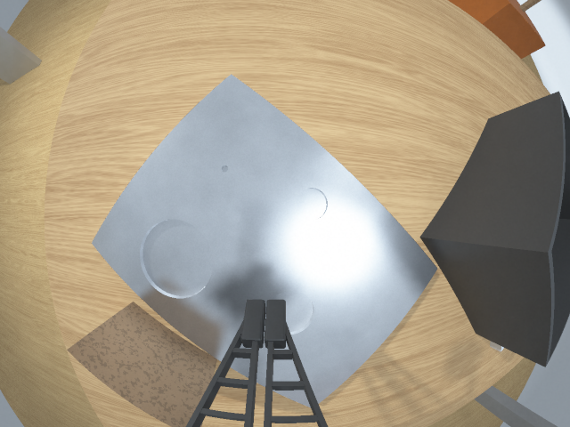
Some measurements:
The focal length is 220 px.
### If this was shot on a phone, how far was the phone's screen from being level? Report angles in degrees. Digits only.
7

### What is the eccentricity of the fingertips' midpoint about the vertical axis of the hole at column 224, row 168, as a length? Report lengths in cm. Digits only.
7

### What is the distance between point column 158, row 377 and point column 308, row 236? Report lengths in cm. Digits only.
12

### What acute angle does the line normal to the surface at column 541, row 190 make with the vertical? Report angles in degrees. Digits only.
90

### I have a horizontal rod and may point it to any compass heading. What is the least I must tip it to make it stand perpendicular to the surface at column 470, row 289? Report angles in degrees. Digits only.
0

